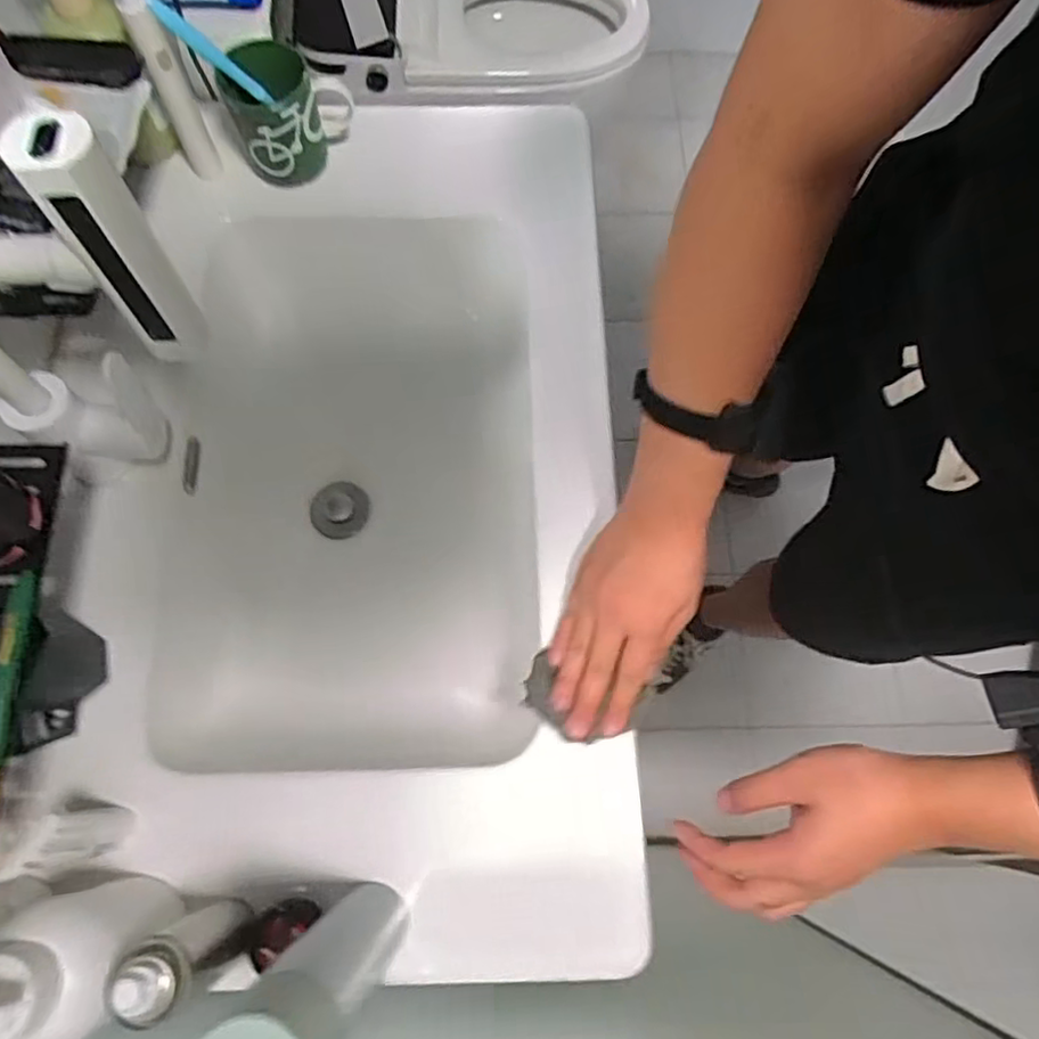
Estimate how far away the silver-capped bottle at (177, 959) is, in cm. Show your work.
Opposite edges: (109, 1016), (244, 902)
Physical size ≈ 10.7 cm
Size in the image = √((244 − 109)² + (1016 − 902)²) = 177 px
Focal length ≈ 690 px
Distance from the camera = focal length × physical size / size in the image = 690 × 10.7 / 177 = 41.7 cm
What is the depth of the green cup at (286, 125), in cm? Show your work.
Opposite edges: (214, 70), (324, 170)
Physical size ≈ 14.2 cm
Size in the image = √((324 − 214)² + (170 − 70)²) = 149 px
Distance from the camera = focal length × physical size / size in the image = 690 × 14.2 / 149 = 65.8 cm
